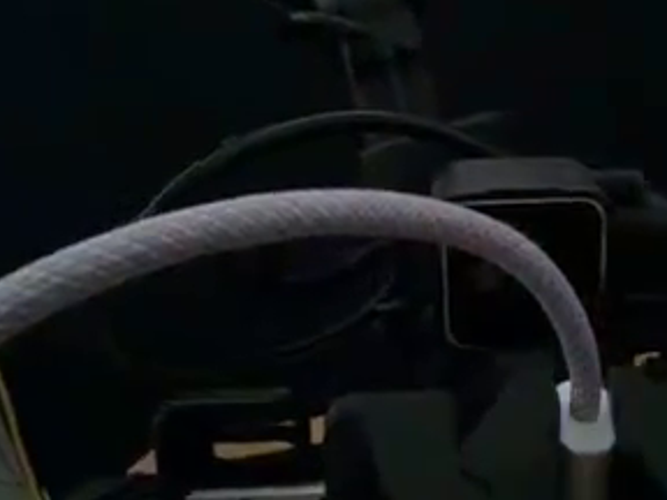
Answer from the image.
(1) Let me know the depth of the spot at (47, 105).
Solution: The camera is 50 in from the spot at (47, 105).
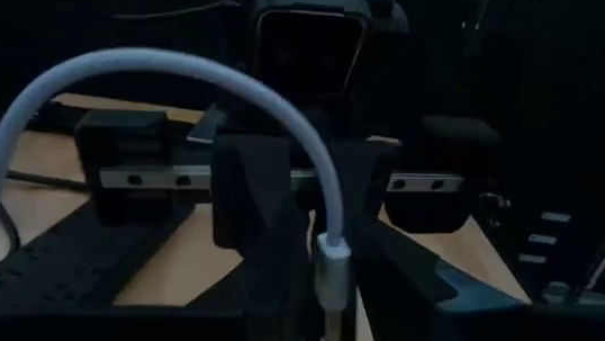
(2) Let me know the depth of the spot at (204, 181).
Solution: The camera is 7 in from the spot at (204, 181).
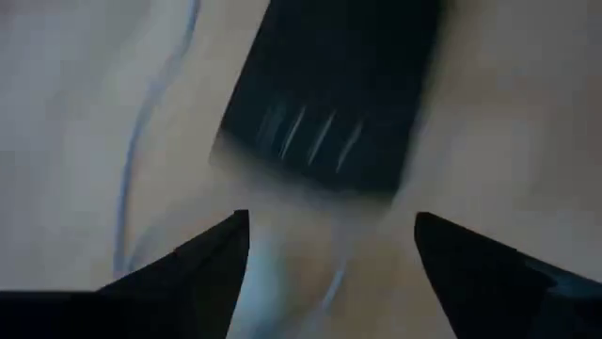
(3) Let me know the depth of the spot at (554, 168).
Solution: The camera is 6 in from the spot at (554, 168).
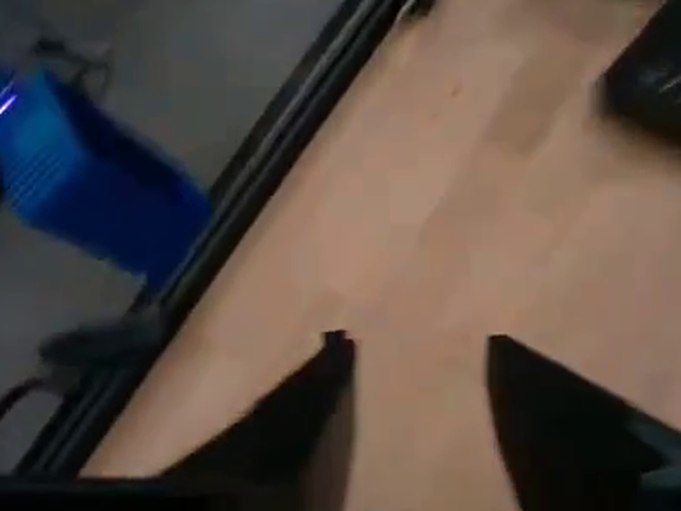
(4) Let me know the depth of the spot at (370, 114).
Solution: The camera is 18 in from the spot at (370, 114).
